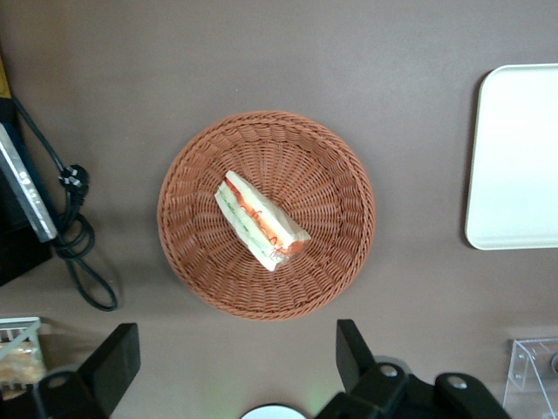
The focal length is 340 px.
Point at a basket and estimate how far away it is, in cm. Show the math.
Position in the image: (187, 261)
Edge pixels: (170, 264), (362, 167)
Apparent size = √((362 - 170)² + (264 - 167)²) = 215 px
Physical size ≈ 29.2 cm
Depth = focal length × physical size / apparent size = 340 × 29.2 / 215 = 46.2 cm
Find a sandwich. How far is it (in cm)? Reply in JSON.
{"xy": [259, 220], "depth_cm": 41.1}
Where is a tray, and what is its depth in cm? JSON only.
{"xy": [513, 157], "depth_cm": 48.9}
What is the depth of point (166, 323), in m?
0.550
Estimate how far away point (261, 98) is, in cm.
46.7
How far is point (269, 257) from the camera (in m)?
0.394
